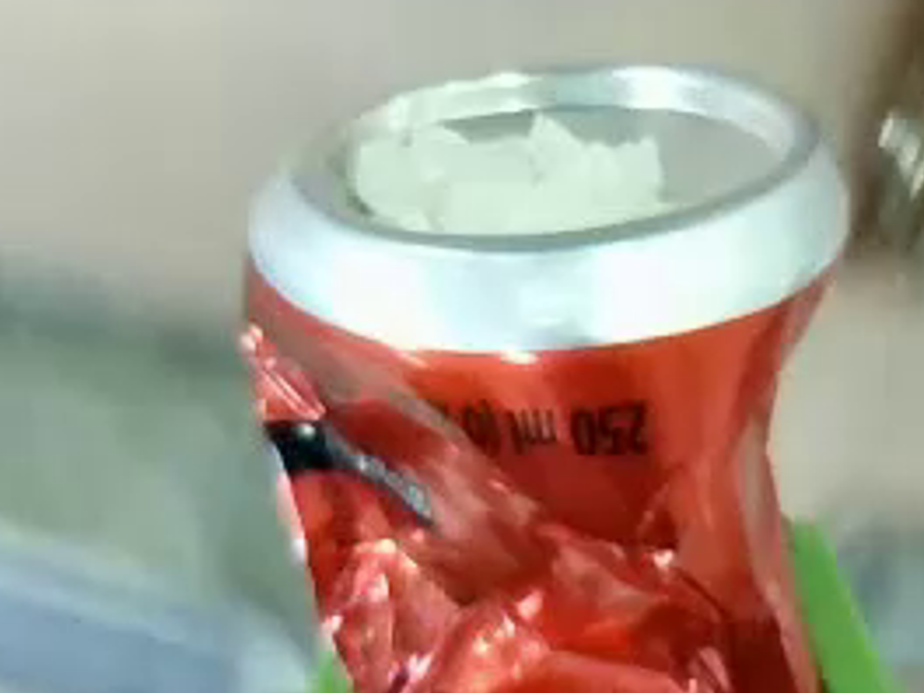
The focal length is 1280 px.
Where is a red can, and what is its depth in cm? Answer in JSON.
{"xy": [512, 418], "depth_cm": 9.9}
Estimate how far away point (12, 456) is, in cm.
28.8
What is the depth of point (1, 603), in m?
0.41
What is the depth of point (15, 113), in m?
0.32
